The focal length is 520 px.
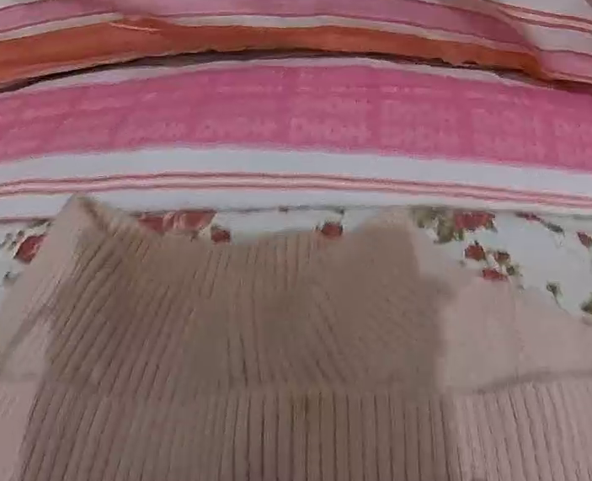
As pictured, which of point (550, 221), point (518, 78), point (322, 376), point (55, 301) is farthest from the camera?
point (518, 78)

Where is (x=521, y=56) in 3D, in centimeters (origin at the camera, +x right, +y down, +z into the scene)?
(10.9, -10.0, 23.6)

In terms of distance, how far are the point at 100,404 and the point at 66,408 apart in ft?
0.035

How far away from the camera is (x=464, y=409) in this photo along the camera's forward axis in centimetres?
12.7

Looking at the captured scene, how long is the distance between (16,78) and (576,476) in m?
0.341

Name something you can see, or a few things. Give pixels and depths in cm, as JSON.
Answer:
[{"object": "pale pink ribbed sweater", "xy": [324, 408], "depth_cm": 13.0}]

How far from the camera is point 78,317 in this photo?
0.513ft

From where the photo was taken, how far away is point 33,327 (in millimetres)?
155

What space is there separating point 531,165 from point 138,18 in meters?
0.204

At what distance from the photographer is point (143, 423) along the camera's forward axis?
0.129 m

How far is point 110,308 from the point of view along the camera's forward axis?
16.1cm

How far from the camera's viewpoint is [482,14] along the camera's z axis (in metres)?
0.222

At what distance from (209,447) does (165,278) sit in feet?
0.235

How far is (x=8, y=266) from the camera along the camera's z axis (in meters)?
0.206

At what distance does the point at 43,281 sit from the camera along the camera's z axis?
0.168 meters

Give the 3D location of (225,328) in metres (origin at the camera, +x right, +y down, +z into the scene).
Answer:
(-0.022, 0.027, 0.158)

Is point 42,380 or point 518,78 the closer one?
point 42,380

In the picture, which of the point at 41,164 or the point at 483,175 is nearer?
the point at 483,175
